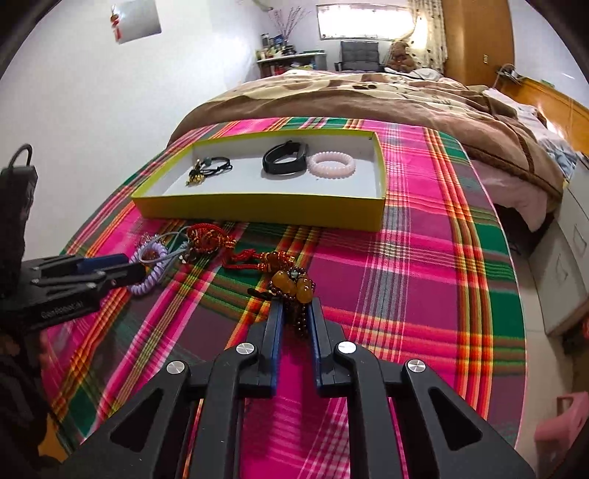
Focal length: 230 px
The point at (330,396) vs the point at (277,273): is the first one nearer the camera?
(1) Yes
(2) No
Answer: (1)
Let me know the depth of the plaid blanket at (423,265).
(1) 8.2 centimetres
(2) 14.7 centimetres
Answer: (2)
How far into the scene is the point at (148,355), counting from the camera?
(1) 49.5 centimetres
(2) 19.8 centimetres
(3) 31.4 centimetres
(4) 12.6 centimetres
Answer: (4)
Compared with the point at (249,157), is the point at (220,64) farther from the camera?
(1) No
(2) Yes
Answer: (2)
